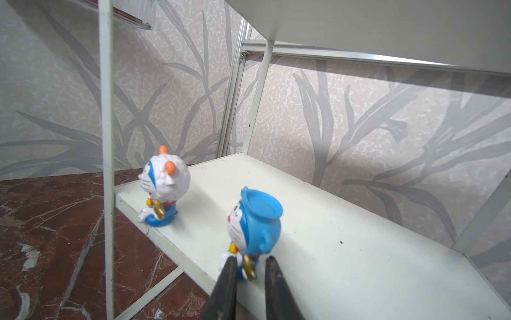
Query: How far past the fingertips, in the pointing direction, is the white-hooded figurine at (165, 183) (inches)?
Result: 1.1 in.
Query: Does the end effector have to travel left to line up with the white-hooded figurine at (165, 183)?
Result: Yes.
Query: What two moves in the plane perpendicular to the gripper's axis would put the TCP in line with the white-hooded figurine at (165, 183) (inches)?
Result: Left 1.9 in / up 1.1 in.
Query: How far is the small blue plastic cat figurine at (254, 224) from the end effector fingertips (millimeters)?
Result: 23 mm.
